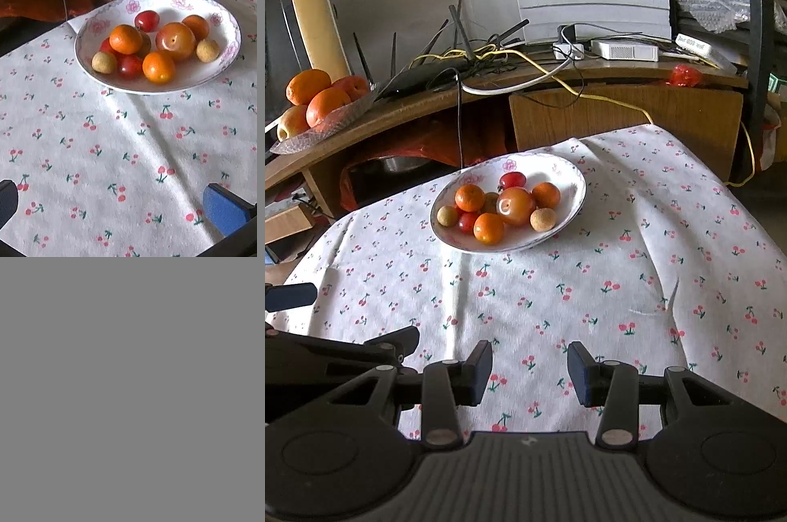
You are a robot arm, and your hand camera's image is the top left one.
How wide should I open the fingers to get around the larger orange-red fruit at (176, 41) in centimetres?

roughly 4.0 centimetres

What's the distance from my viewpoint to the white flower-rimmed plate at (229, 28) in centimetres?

roughly 28.3 centimetres

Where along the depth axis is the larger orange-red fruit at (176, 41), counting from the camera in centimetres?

roughly 27.0 centimetres

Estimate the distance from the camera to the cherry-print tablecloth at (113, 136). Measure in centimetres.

roughly 26.5 centimetres

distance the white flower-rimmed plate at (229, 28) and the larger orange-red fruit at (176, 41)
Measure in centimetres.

roughly 6.9 centimetres

